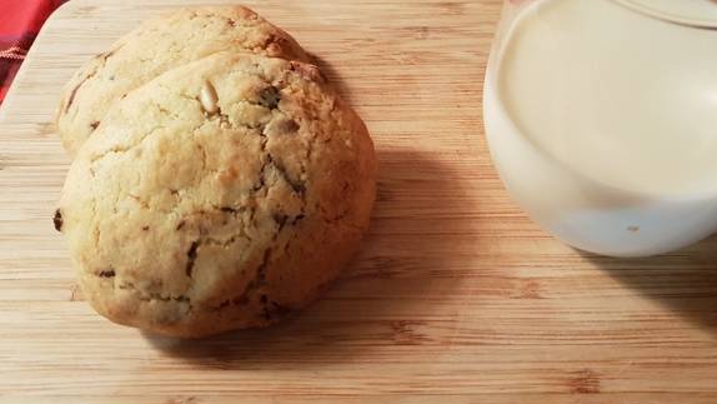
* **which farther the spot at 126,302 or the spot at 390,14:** the spot at 390,14
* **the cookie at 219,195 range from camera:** 31.8 cm
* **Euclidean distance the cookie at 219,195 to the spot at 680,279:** 14.0 cm
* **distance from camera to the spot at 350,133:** 34.5 cm
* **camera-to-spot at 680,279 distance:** 34.8 cm
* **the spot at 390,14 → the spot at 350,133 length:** 9.7 cm
